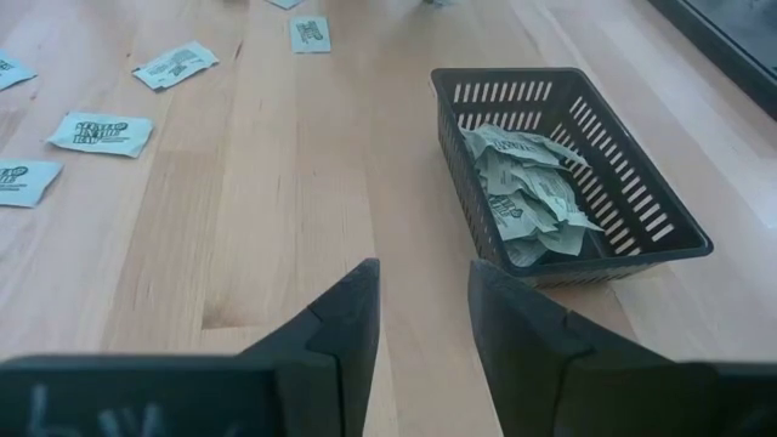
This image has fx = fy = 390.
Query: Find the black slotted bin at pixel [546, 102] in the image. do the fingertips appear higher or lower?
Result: lower
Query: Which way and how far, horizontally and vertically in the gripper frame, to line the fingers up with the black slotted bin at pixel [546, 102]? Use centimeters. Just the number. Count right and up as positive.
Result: [10.6, 3.4]
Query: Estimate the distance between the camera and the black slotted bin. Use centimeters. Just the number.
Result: 29.0
